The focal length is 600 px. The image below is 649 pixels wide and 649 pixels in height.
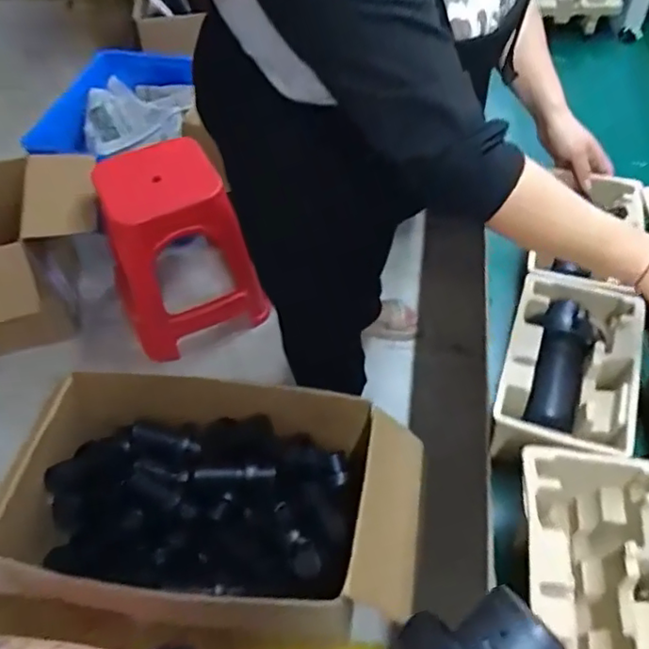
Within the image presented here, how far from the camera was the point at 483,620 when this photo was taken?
1.129ft

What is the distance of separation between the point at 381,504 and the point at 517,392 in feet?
2.162

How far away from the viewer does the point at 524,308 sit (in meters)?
0.717

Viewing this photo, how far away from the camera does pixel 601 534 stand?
0.603 m

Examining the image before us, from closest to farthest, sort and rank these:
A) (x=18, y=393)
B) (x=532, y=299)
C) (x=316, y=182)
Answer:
(x=532, y=299) < (x=316, y=182) < (x=18, y=393)

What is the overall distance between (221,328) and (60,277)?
1.626 ft

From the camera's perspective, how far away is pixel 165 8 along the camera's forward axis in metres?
2.277

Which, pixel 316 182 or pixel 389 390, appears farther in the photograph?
pixel 389 390

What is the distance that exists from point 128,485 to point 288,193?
2.453ft

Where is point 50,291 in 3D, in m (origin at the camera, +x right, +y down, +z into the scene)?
(-0.810, -0.097, 1.804)

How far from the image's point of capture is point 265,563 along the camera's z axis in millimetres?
1284

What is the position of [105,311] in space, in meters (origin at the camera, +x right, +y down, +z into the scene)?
(-0.669, -0.040, 1.853)

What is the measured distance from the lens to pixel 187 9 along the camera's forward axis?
239.4 centimetres

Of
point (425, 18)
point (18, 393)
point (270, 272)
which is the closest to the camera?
point (425, 18)

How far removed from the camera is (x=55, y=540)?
1290 mm

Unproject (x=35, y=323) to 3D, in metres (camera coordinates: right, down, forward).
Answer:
(-0.829, -0.002, 1.749)

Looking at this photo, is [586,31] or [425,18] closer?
[425,18]

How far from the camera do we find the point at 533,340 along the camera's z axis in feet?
2.235

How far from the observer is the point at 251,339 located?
1.829 metres

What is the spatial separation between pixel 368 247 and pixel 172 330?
0.672 meters

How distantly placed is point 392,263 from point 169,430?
0.837m

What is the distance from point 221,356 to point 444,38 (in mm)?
1423

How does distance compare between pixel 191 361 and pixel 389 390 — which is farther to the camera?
pixel 191 361
